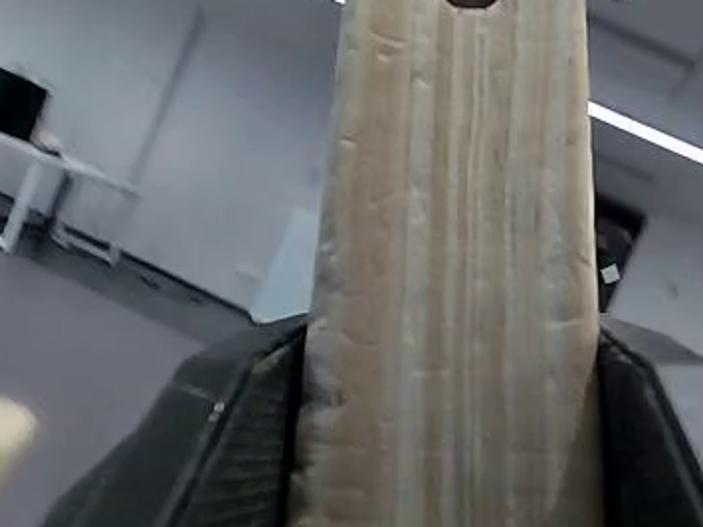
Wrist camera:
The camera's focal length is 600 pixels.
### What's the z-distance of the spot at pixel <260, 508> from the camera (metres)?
0.07 m.

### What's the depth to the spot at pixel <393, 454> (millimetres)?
78 mm.

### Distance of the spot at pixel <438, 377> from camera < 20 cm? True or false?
True.

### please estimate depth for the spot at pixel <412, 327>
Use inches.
3 in.

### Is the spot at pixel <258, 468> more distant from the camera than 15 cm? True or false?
False.

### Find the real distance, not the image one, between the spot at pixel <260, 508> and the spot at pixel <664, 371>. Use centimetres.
5 cm.

